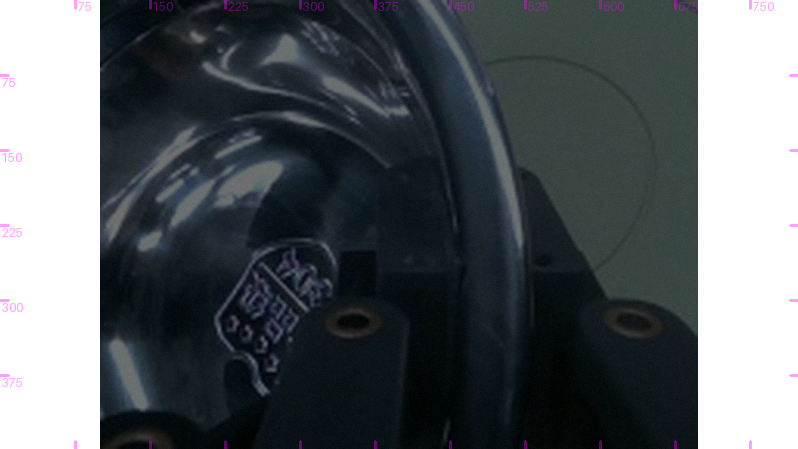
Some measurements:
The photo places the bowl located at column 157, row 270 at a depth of 7 in.
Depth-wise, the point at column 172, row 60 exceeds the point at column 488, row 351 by 3 in.
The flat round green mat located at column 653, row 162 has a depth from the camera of 7 in.
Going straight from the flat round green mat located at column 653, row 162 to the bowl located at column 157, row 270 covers 5 in.
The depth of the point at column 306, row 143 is 7 in.
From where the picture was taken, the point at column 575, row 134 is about 8 in away.
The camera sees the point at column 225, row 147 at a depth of 7 in.
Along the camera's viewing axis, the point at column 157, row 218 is 7 in out.
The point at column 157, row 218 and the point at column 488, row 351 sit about 5 in from each other.
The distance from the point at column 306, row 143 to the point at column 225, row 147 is 1 in.
